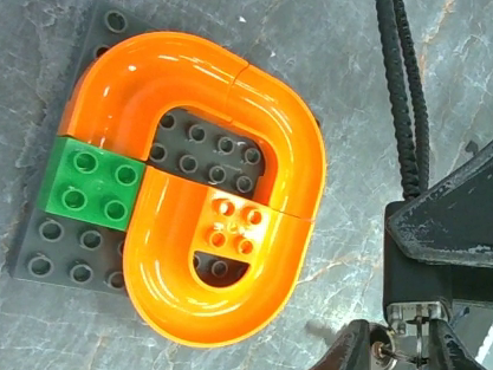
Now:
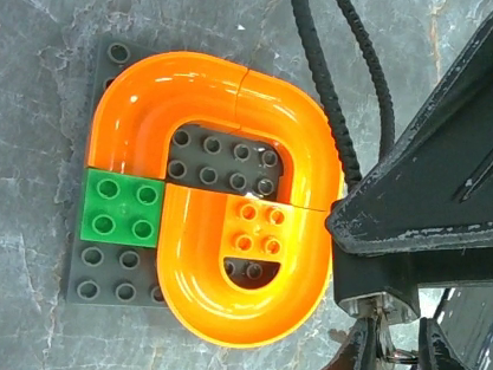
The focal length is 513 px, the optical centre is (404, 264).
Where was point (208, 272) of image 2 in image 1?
[175, 264]
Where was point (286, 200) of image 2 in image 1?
[264, 201]
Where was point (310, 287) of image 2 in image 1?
[274, 293]
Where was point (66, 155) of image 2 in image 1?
[37, 118]
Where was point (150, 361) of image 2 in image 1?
[93, 350]
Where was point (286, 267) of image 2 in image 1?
[254, 270]
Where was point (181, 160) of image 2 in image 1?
[163, 143]
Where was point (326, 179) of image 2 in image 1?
[307, 186]
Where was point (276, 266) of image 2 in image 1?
[243, 267]
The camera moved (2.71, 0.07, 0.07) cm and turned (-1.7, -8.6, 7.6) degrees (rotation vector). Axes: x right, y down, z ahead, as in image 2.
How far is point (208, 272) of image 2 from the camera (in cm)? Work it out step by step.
Same point in image 1: (175, 264)
Lens distortion: small
Corrected for the turn = (175, 264) rotated by (1.7, 8.6, -7.6) degrees = (263, 273)
Disparity in x = 263 - 208 = 55 px
Pixels from centre = 263 - 404 = -141 px
Depth = (focal length × move right - pixels from centre × move ahead) / disparity = (513 × 2.71 - (-141) × 0.07) / 55 = (1390.23 - (-9.87)) / 55 = 1400.1 / 55 = 25.5 cm
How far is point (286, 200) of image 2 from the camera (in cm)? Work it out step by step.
Same point in image 1: (264, 201)
Lens distortion: small
Corrected for the turn = (264, 201) rotated by (1.7, 8.6, -7.6) degrees = (336, 201)
Disparity in x = 336 - 286 = 50 px
Pixels from centre = 336 - 404 = -68 px
Depth = (focal length × move right - pixels from centre × move ahead) / disparity = (513 × 2.71 - (-68) × 0.07) / 50 = (1390.23 - (-4.76)) / 50 = 1394.99 / 50 = 27.9 cm
